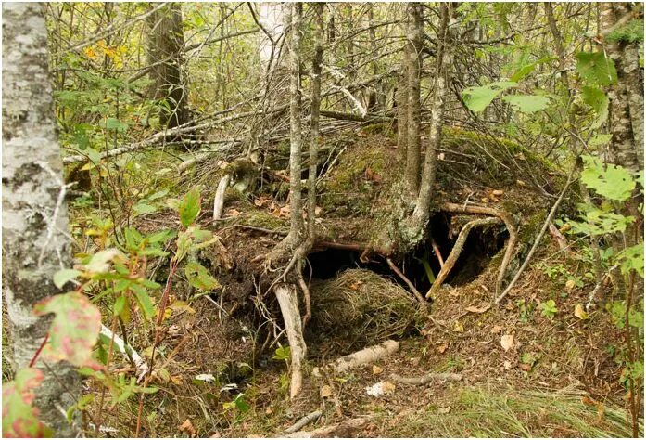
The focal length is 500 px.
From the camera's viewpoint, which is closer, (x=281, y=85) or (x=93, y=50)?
(x=281, y=85)

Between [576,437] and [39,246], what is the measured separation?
2.67 meters

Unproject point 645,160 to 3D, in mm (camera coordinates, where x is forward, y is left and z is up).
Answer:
(2502, -1606, 298)

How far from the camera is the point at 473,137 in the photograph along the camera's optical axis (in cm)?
482

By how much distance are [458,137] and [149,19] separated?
440 cm

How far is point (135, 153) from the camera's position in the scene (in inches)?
181

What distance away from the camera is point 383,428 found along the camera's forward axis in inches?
114

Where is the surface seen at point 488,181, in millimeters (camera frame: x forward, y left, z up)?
(4645, -1534, 356)

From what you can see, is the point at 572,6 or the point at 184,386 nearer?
the point at 184,386

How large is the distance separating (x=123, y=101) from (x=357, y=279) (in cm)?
300

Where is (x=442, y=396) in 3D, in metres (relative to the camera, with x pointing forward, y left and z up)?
(3.11, -0.74, -1.09)

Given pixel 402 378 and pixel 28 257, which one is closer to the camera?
pixel 28 257

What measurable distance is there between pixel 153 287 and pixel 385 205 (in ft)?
9.18

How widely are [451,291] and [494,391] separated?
113 centimetres

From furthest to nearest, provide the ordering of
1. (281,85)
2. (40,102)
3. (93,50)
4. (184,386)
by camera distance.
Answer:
(93,50)
(281,85)
(184,386)
(40,102)

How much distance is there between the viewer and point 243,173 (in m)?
4.89

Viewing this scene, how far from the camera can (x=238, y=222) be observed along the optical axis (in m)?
4.32

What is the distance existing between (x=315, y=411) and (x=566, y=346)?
5.55 feet

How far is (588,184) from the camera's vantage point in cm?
215

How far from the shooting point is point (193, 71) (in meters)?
6.94

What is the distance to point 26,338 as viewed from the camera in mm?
1895

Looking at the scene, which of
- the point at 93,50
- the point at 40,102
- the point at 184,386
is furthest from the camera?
the point at 93,50

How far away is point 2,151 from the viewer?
182 centimetres
